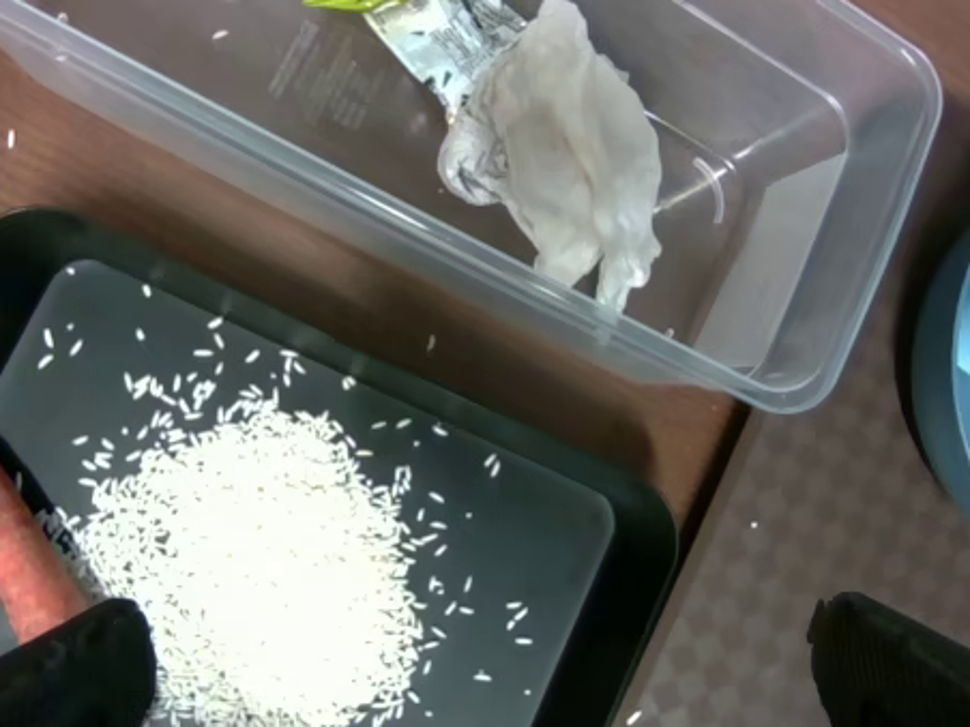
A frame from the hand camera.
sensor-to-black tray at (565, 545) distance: 30 cm
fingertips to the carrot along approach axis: 12 cm
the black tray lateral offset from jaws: 4 cm right
